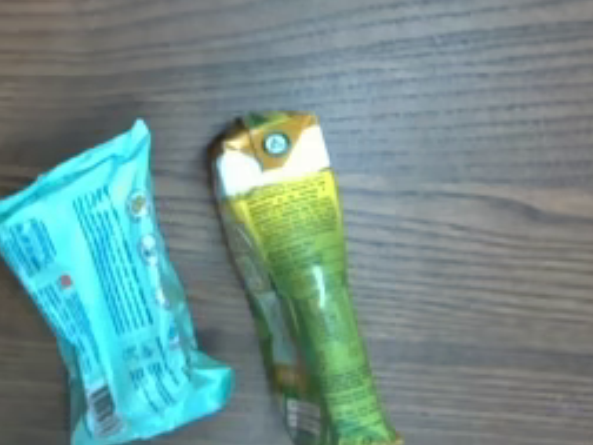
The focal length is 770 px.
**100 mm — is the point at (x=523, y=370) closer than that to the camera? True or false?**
False.

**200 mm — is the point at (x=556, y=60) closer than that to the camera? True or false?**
False.

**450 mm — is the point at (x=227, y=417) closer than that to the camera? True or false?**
True.

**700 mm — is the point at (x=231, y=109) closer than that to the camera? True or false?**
True.

